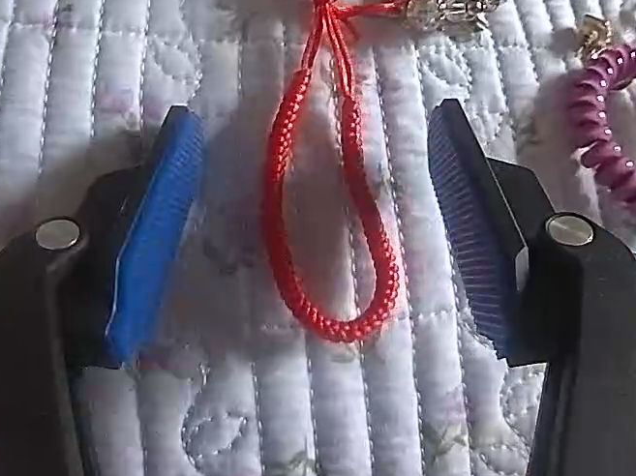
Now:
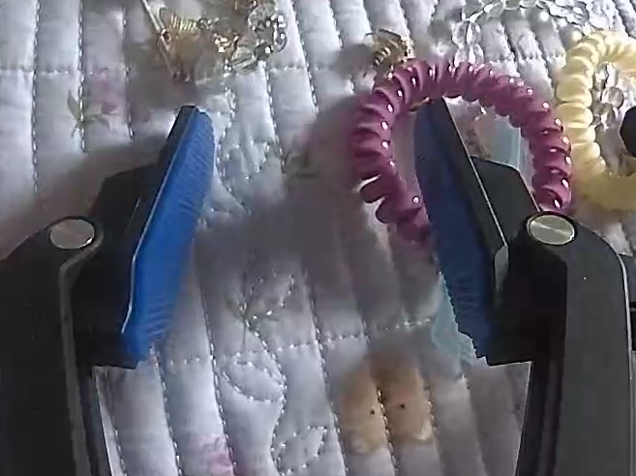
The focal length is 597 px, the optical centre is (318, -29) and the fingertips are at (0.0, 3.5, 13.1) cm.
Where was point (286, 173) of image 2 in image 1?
[516, 141]
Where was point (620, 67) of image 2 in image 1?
out of view
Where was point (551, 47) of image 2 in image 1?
out of view
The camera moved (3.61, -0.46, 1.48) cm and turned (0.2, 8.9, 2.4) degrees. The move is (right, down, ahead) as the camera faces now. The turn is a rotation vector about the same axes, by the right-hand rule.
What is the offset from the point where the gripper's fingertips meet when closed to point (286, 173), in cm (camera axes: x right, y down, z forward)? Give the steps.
Match in image 1: (516, 141)
Lens distortion: too large to triangulate
Depth by eye ≈ 12.9 cm
Right of the camera ≈ -0.7 cm
Down from the camera ≈ 4.6 cm
From the fingertips = (right, down, depth) - fingertips = (-0.7, 4.6, 12.9) - (0.0, 3.5, 13.1) = (-0.7, 1.1, -0.2) cm
Between the fingers? maybe
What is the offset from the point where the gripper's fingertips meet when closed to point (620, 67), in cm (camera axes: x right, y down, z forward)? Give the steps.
Match in image 1: out of view, so can't triangulate
Depth by eye ≈ 16.9 cm
Right of the camera ≈ 9.5 cm
Down from the camera ≈ 3.0 cm
From the fingertips = (right, down, depth) - fingertips = (9.5, 3.0, 16.9) - (0.0, 3.5, 13.1) = (9.5, -0.5, 3.8) cm
Between the fingers? no
